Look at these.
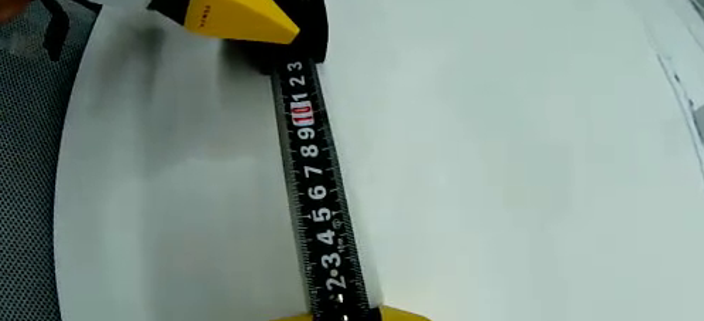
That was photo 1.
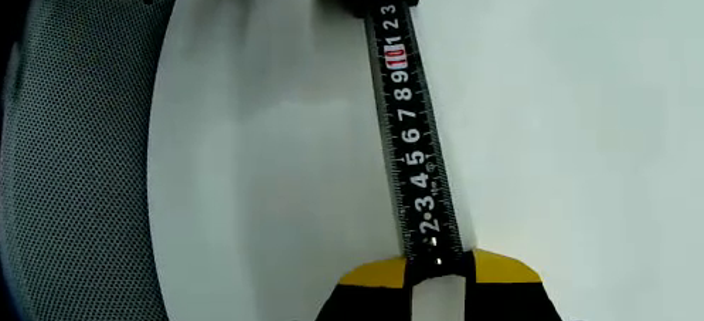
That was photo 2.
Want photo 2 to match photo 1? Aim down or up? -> up
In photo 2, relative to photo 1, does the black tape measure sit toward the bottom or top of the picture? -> top
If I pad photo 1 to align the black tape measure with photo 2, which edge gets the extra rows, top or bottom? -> bottom
